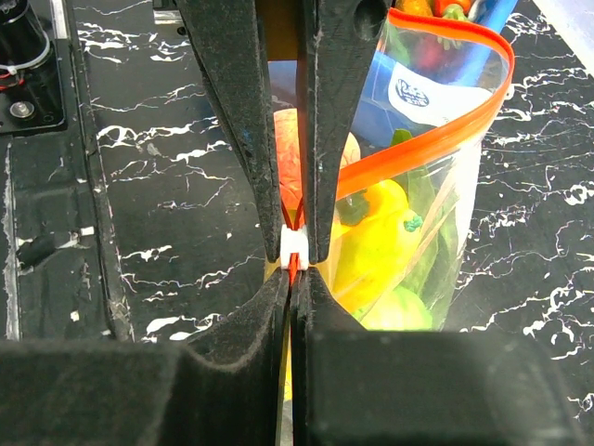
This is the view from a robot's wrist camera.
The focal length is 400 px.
> Tell me the distance between the camera and the point at (134,371).
32 millimetres.
> Which sits closer to the camera, the point at (66,144) or the point at (509,144), in this frame?
The point at (66,144).
> Tell me the distance between the camera and the point at (582,268).
430 millimetres.
> Next, the distance between the point at (179,317) and the point at (509,144).
437 millimetres.
> What's the distance from my viewpoint to the point at (179,317)?
339 millimetres.
> Compute the depth of the point at (548,123) in camera coordinates.
529 millimetres.
> How far does the point at (361,293) lie from the point of view of this shot?
166 millimetres.
